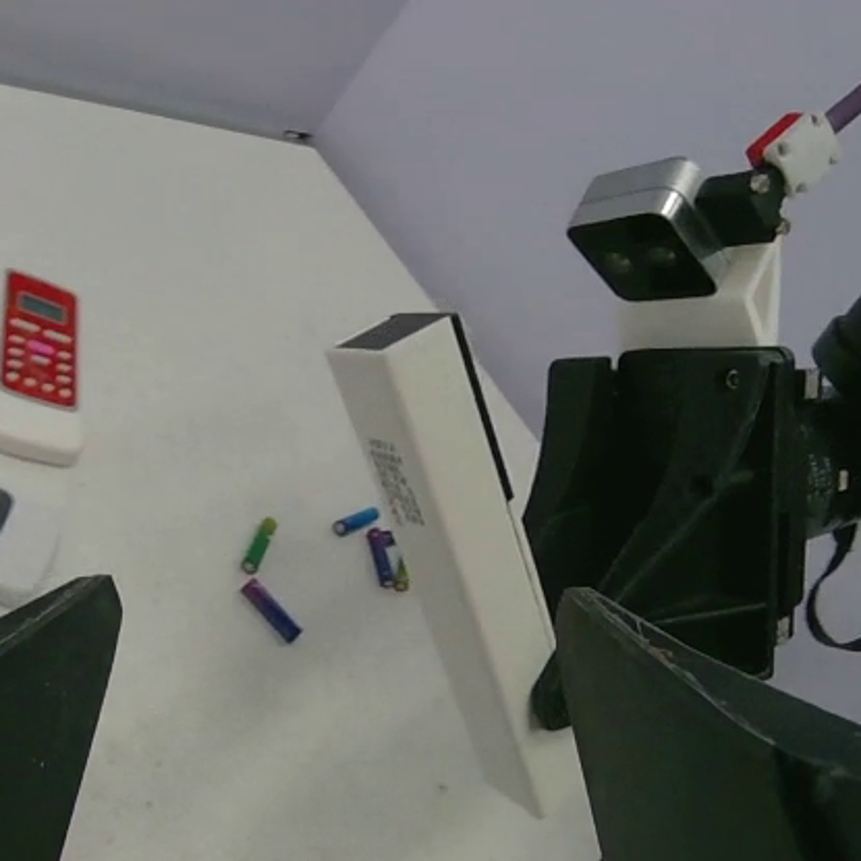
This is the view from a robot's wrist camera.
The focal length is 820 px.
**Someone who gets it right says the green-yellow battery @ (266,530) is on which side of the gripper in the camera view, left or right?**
left

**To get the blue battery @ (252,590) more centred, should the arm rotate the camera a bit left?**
yes

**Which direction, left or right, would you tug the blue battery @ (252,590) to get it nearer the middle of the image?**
right

